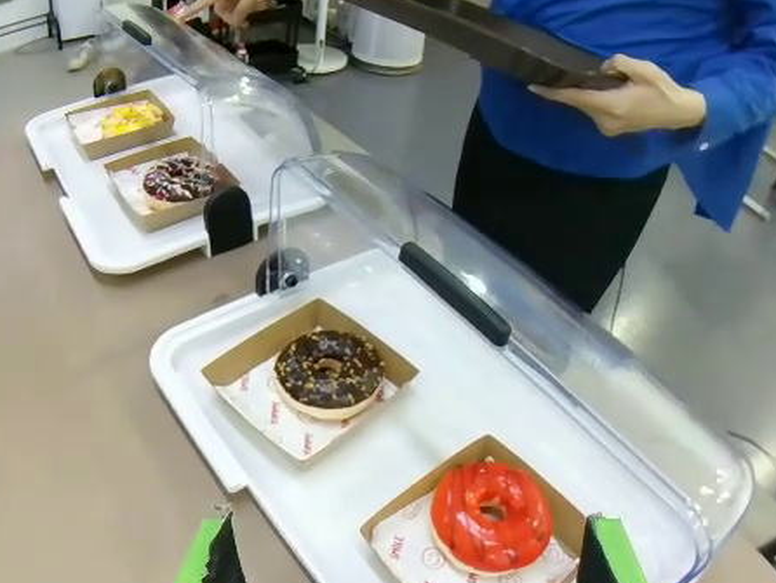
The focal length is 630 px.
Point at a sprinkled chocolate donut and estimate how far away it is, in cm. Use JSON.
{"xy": [329, 371], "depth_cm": 54.1}
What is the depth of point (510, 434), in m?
0.543
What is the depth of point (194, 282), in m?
0.637
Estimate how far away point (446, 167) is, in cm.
265.2
